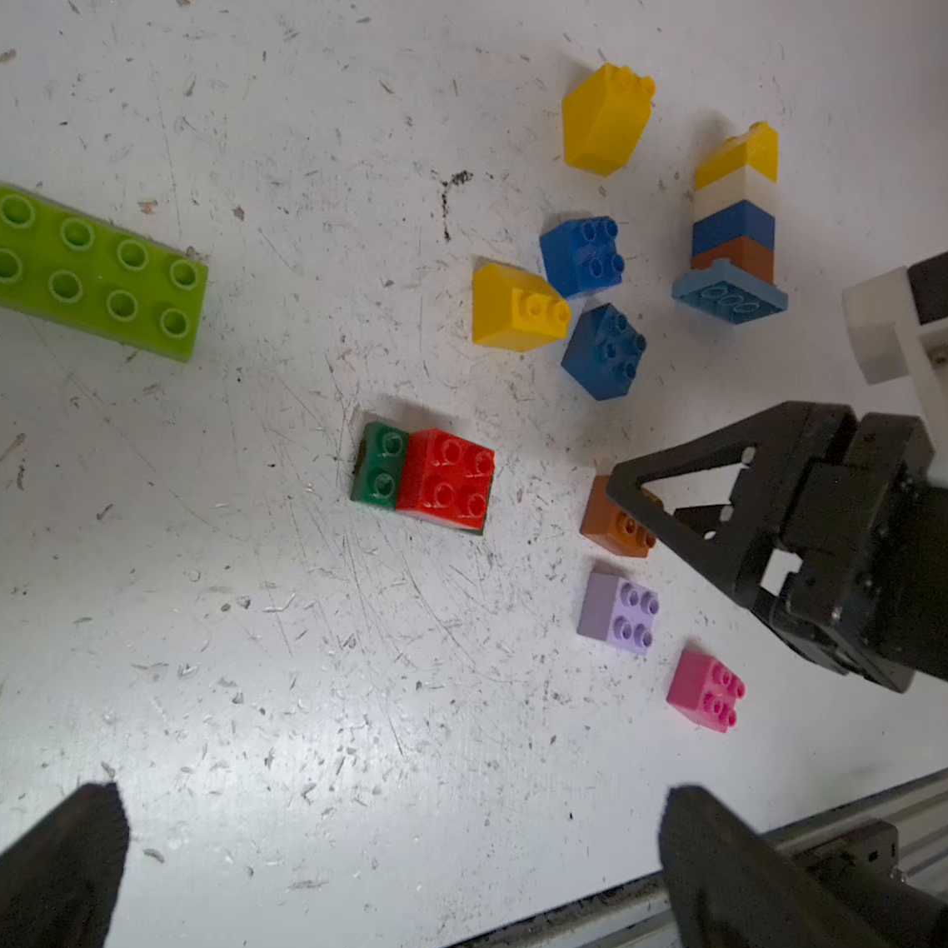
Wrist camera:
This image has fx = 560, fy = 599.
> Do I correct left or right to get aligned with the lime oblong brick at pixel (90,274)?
left
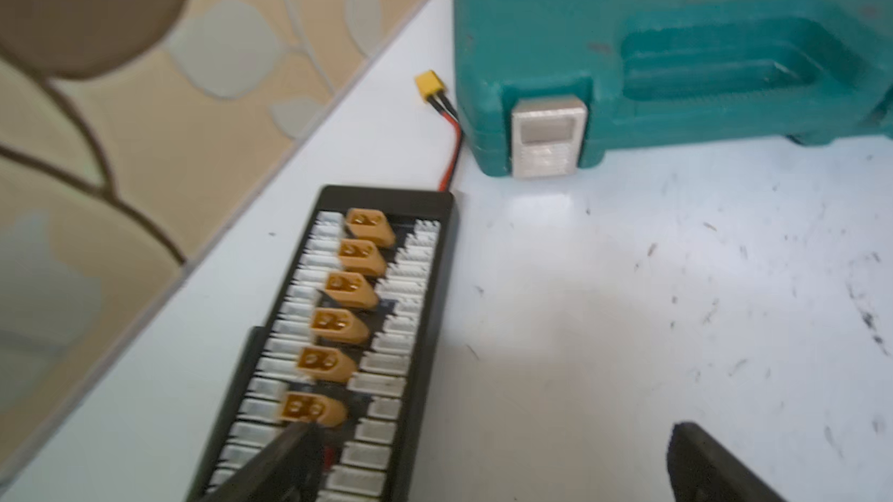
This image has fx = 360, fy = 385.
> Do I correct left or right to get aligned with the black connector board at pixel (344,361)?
left
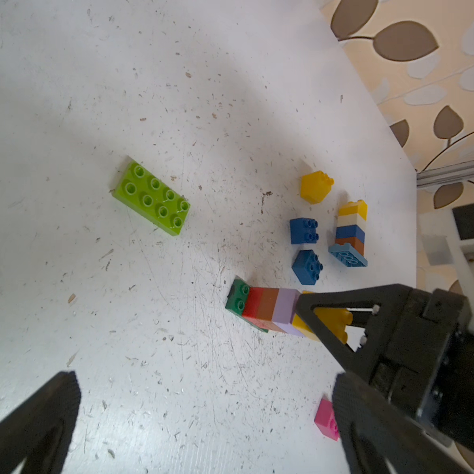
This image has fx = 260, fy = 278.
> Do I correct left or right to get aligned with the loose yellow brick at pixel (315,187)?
right
